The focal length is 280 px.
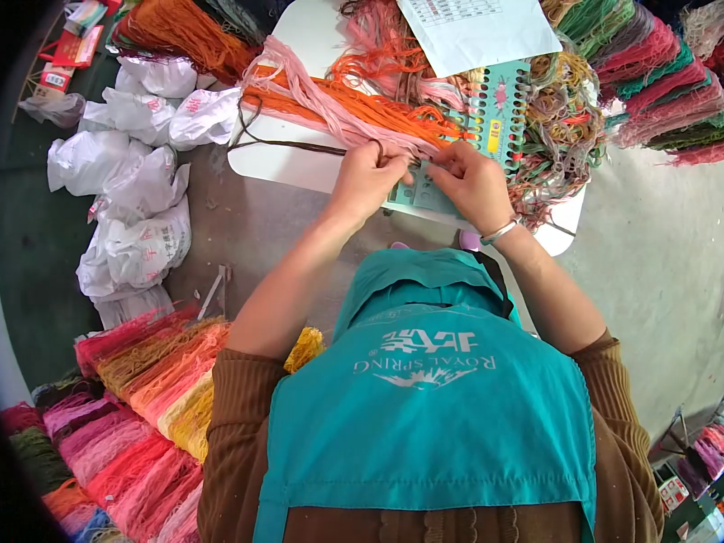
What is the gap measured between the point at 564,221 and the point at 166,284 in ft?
7.083

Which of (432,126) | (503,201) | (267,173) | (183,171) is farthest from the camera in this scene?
(183,171)

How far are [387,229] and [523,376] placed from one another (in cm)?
115.7

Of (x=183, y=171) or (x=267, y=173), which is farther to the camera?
(x=183, y=171)

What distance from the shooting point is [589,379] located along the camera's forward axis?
21.2 centimetres

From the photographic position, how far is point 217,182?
4.921 ft

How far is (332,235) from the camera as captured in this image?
299 millimetres

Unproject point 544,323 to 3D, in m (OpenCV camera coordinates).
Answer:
(0.221, 0.066, 0.284)

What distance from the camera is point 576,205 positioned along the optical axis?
1.047 feet

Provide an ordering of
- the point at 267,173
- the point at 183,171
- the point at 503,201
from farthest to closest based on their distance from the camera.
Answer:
the point at 183,171
the point at 267,173
the point at 503,201

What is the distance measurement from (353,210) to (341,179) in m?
0.043

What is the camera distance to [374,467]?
0.134 meters

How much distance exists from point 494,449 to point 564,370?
0.101 metres

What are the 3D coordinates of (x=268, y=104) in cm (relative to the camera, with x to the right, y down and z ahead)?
(-16.1, -26.6, 37.6)

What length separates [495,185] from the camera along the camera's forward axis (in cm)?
28.0

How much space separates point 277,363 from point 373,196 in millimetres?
235

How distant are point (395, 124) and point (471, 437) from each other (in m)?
0.361

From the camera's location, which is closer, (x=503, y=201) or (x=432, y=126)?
(x=503, y=201)

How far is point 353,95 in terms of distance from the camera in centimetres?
34.0

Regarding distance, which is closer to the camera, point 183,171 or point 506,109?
point 506,109

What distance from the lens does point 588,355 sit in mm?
234

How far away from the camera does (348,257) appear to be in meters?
1.309

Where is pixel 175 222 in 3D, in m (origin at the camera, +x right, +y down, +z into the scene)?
(-1.151, -0.283, 1.399)
